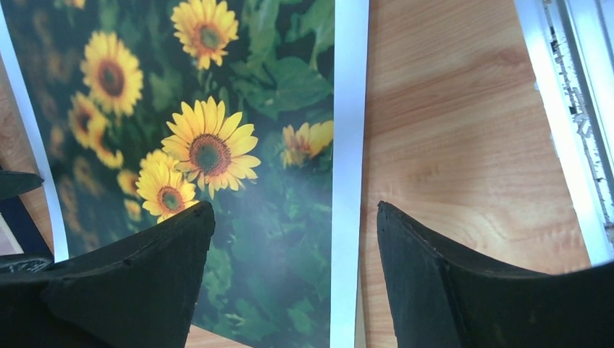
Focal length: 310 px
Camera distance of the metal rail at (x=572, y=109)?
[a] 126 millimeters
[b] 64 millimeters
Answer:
a
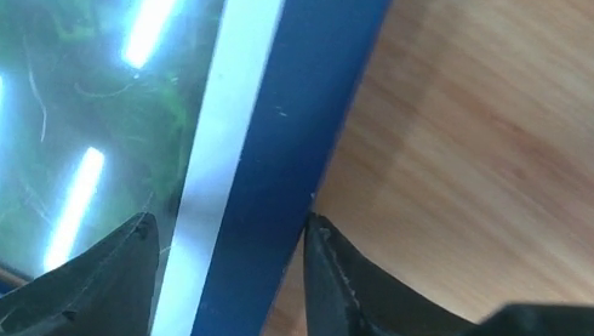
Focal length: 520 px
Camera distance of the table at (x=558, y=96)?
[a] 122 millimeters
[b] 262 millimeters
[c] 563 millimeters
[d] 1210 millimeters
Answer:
a
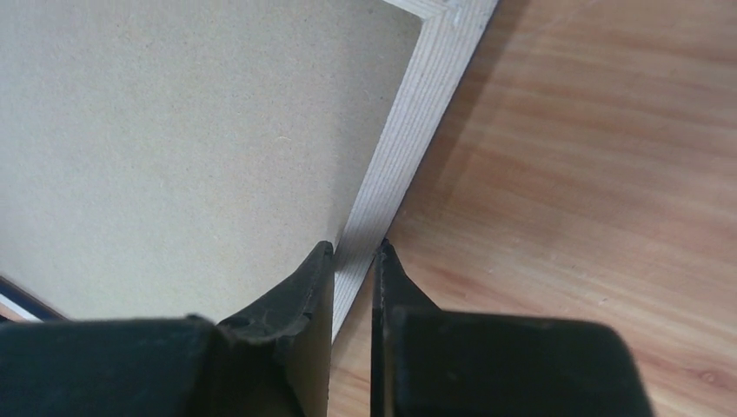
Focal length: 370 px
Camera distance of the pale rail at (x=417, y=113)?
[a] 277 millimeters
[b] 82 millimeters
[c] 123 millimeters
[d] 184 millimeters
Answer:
c
